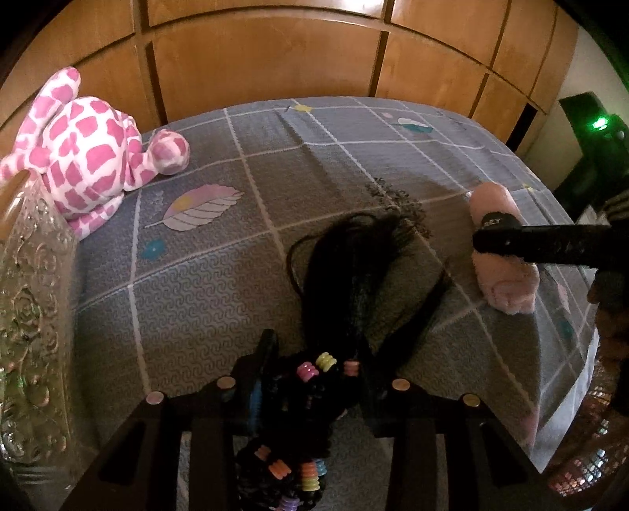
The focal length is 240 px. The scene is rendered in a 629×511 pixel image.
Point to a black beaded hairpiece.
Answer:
(354, 267)

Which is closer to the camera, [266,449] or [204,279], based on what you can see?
[266,449]

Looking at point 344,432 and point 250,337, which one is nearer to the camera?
point 344,432

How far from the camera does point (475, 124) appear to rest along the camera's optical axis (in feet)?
1.31

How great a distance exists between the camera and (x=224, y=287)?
13.7cm

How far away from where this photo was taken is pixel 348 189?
194mm

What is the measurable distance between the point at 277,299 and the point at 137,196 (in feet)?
0.56

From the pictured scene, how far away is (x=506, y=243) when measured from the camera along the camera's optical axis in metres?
0.13

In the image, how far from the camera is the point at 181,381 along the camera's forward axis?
0.10 meters

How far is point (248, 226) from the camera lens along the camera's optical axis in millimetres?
163

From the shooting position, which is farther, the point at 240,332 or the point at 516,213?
the point at 516,213

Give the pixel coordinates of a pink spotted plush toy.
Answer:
(86,145)

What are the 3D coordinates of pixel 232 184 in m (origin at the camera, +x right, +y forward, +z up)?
(-0.067, 0.184, 0.075)

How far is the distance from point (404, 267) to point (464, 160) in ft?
0.80

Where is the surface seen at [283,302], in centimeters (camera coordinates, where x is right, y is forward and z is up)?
(-1.6, 13.6, -1.6)

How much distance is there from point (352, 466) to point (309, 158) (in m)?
0.24

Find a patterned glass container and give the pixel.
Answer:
(31, 314)

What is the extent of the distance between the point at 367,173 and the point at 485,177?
0.659ft

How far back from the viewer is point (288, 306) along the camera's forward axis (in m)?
0.14

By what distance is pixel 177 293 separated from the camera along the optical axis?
0.429ft
